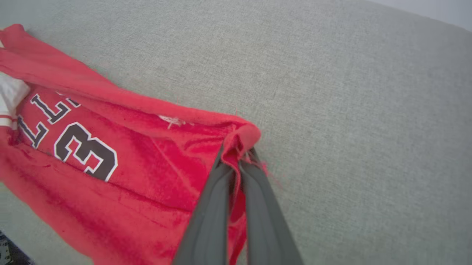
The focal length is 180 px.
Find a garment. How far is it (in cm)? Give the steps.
Position in the image: (113, 193)
Opposite edges: (75, 247), (139, 95)
Size in pixels = √((139 - 75)² + (247 - 95)²) = 165 px
Actual size ≈ 15.2 cm
Distance from the camera = focal length × actual size / size in pixels = 180 × 15.2 / 165 = 16.6 cm
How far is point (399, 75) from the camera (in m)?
0.200
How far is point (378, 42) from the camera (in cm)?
22.3
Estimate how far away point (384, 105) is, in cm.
18.5
